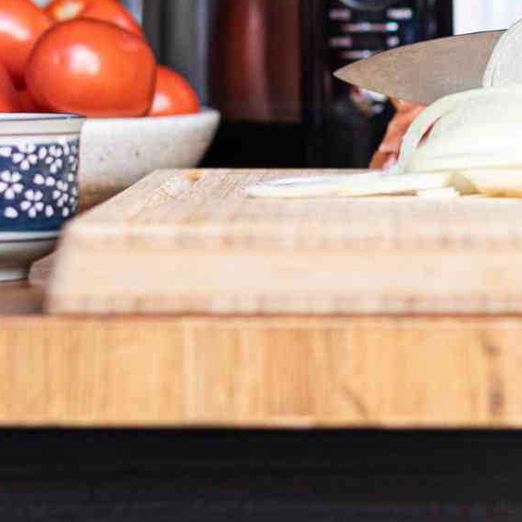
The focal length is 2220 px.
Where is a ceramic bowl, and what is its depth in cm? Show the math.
Pixel: (139, 150)
Opposite edges: (80, 171), (218, 120)
Apparent size = sqrt((218 - 80)**2 + (171 - 120)**2) = 147 px
Real size ~ 6.8 cm
Distance from the camera = focal length * real size / apparent size = 2220 * 6.8 / 147 = 102.7 cm
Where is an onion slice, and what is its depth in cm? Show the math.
Pixel: (351, 184)
Opposite edges: (247, 191), (451, 180)
Apparent size = sqrt((451 - 247)**2 + (191 - 180)**2) = 204 px
Real size ~ 8.0 cm
Distance from the camera = focal length * real size / apparent size = 2220 * 8.0 / 204 = 87.1 cm
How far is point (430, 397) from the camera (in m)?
0.779
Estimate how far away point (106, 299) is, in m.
0.793
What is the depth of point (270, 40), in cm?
124.1
